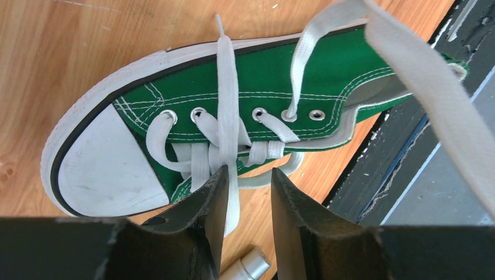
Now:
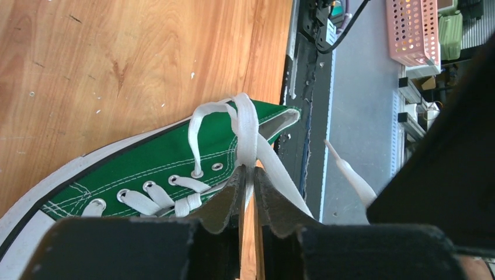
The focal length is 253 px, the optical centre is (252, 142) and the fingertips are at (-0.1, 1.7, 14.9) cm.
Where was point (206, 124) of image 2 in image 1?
[320, 52]
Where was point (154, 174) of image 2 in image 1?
[238, 100]
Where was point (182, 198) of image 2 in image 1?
[262, 142]
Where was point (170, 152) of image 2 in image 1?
[266, 76]
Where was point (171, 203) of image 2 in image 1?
[247, 143]
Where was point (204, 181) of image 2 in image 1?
[294, 129]
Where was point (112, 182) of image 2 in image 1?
[189, 95]
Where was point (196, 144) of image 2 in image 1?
[300, 75]
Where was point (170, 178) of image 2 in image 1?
[254, 111]
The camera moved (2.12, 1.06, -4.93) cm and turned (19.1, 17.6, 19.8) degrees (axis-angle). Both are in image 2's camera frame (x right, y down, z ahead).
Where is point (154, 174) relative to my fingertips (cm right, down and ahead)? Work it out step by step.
Same point in image 1: (238, 100)
Lens distortion: small
Without the rotation = (238, 100) rotated by (-19.1, -17.6, -19.8) degrees = (157, 206)
Disparity in y = 206 - 174 = 32 px
Pixels from centre = 206 - 142 = 64 px
Depth = (focal length * move down - pixels from centre * move ahead) / disparity = (253 * 1.06 - 64 * (-4.93)) / 32 = (268.18 - (-315.52)) / 32 = 583.7 / 32 = 18.2 cm
Right of the camera = (x - centre x) * depth / focal length = (154 - 252) * 18.2 / 253 = -7.0 cm
Down from the camera = (y - centre y) * depth / focal length = (174 - 142) * 18.2 / 253 = 2.3 cm
From the fingertips = (right, down, depth) - fingertips = (-7.0, 2.3, 18.2) - (-0.1, 1.7, 14.9) = (-6.9, 0.6, 3.3) cm
Is that point where the fingertips would close? no
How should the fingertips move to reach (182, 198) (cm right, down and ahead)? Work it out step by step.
Same point in image 1: (262, 142)
Lens distortion: small
Without the rotation = (262, 142) rotated by (-19.1, -17.6, -19.8) degrees = (197, 241)
Disparity in y = 241 - 198 = 43 px
Pixels from centre = 241 - 142 = 99 px
Depth = (focal length * move down - pixels from centre * move ahead) / disparity = (253 * 1.06 - 99 * (-4.93)) / 43 = (268.18 - (-488.07)) / 43 = 756.25 / 43 = 17.6 cm
Right of the camera = (x - centre x) * depth / focal length = (182 - 252) * 17.6 / 253 = -4.9 cm
Down from the camera = (y - centre y) * depth / focal length = (198 - 142) * 17.6 / 253 = 3.9 cm
From the fingertips = (right, down, depth) - fingertips = (-4.9, 3.9, 17.6) - (-0.1, 1.7, 14.9) = (-4.8, 2.2, 2.7) cm
Is that point where the fingertips would close? no
